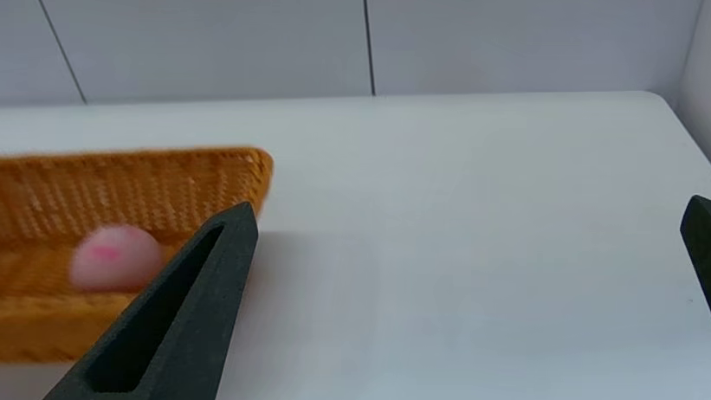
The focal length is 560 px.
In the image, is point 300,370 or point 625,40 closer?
point 300,370

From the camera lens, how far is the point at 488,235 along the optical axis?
0.469 meters

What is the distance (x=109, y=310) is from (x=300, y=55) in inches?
17.47

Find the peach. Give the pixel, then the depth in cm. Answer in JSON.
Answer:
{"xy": [113, 260], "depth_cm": 42.7}

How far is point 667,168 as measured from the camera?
520 mm

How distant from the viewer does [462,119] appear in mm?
643

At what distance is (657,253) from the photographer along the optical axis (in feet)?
1.399

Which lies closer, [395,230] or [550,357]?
[550,357]

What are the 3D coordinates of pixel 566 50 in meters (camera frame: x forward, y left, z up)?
(0.652, -0.251, 0.177)

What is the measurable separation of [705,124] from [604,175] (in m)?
0.174

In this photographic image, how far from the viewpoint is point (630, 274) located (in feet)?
1.346

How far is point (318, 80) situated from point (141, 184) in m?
0.292

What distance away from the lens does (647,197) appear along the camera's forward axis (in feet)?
1.600

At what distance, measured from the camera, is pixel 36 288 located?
0.477m

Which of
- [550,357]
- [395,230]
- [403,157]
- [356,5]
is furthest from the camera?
[356,5]

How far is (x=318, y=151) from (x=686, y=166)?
1.233ft

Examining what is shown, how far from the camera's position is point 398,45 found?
67.9cm

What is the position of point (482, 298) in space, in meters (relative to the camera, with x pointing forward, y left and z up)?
(0.409, -0.096, -0.074)
